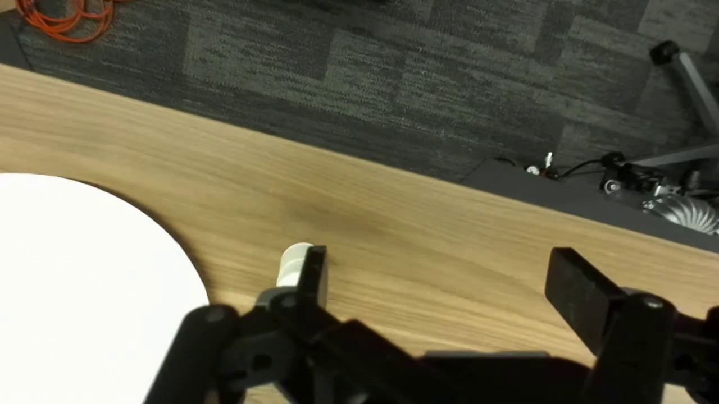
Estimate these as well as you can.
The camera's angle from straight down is 16°.
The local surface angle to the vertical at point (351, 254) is 90°.
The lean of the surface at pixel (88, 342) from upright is 88°.
